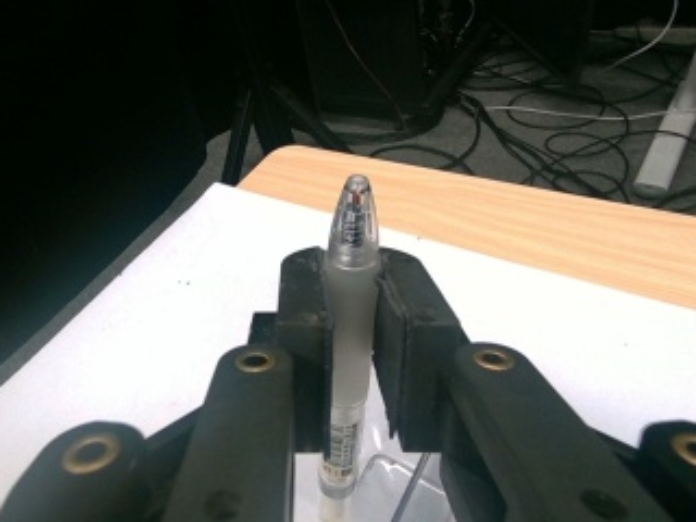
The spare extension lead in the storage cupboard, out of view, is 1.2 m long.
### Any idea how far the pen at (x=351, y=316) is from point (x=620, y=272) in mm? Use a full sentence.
From the pen at (x=351, y=316) to point (x=620, y=272) it is 271 mm.

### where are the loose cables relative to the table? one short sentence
The cables are on the floor behind the table.

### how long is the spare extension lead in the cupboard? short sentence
The spare extension lead is 1.2 m long.

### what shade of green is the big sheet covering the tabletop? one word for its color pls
White

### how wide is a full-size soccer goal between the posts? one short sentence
A full-size soccer goal is 7.32 m wide between the posts.

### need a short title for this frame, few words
Gripper holding a pen upright

